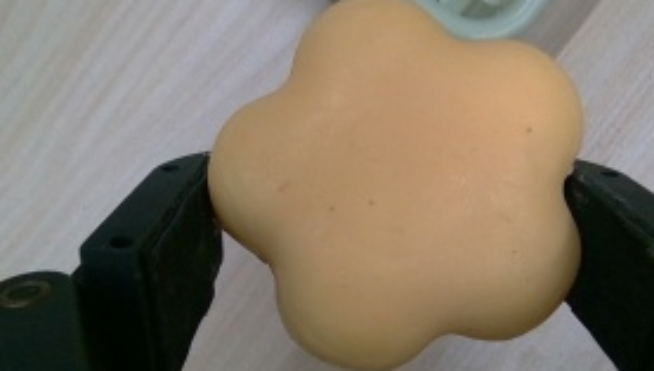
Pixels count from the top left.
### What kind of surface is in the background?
A pale, wood-grain surface

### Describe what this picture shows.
A smooth, light orange object shaped like a five-lobed flower is held between two black gripper jaws above a pale wood-grain surface, with part of a pale green item at the top edge.

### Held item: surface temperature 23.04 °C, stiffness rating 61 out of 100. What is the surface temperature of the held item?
The held item's surface temperature is 23.04 °C.

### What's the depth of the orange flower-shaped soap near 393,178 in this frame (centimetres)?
8.0 cm or so.

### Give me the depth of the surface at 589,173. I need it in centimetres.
Roughly 8.7 cm from the viewpoint.

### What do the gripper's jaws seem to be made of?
Black plastic or painted metal

